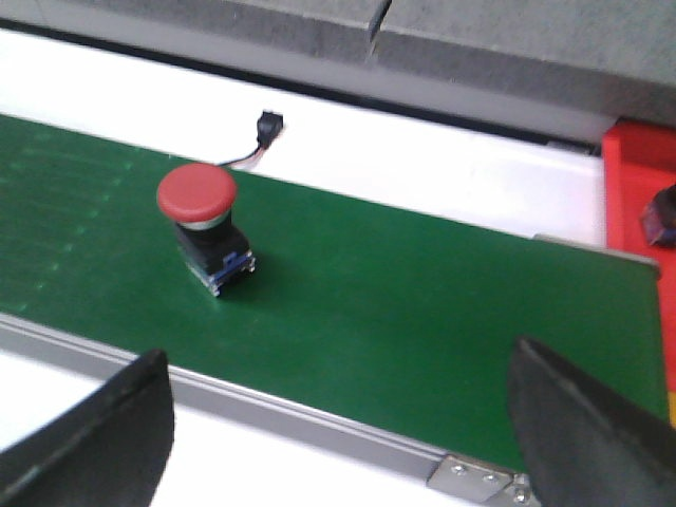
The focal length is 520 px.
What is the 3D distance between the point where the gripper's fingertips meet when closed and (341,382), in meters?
0.17

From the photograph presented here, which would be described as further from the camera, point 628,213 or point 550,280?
point 628,213

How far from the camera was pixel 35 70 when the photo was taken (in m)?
0.54

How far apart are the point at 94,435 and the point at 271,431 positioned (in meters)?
0.26

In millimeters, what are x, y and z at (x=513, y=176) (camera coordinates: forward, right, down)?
(463, 159, -57)

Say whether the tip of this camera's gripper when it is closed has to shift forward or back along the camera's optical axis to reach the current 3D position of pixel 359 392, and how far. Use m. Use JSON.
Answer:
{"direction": "forward", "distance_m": 0.157}

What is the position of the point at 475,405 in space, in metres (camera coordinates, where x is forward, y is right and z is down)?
(0.271, 0.073, 0.085)

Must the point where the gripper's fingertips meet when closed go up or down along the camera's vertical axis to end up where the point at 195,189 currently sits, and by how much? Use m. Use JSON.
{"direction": "up", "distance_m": 0.058}

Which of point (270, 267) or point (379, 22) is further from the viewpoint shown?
point (379, 22)

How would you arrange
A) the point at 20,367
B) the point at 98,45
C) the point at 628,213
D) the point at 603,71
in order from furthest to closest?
the point at 98,45 > the point at 628,213 > the point at 603,71 > the point at 20,367

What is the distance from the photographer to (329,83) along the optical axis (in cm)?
51.4

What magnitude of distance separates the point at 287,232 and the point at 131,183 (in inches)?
4.52

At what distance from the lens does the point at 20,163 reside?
1.194 feet

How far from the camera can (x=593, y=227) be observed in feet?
1.41

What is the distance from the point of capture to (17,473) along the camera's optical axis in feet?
0.22

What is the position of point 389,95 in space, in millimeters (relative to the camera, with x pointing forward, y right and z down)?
(505, 53, -141)

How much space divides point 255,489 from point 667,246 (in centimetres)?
35.5

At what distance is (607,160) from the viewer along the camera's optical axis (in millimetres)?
437

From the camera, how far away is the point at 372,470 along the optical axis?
0.32 m

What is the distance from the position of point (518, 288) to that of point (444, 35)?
230 mm

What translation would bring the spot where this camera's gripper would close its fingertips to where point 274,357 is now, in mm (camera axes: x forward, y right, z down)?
(167, -36, 31)

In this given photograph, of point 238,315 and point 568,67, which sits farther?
point 568,67

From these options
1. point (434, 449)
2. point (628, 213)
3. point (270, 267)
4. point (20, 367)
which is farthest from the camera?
point (628, 213)

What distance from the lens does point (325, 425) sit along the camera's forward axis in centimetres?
27.5

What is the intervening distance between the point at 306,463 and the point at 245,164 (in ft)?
0.85

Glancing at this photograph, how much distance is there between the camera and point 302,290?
1.014 feet

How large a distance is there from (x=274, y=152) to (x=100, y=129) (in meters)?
0.16
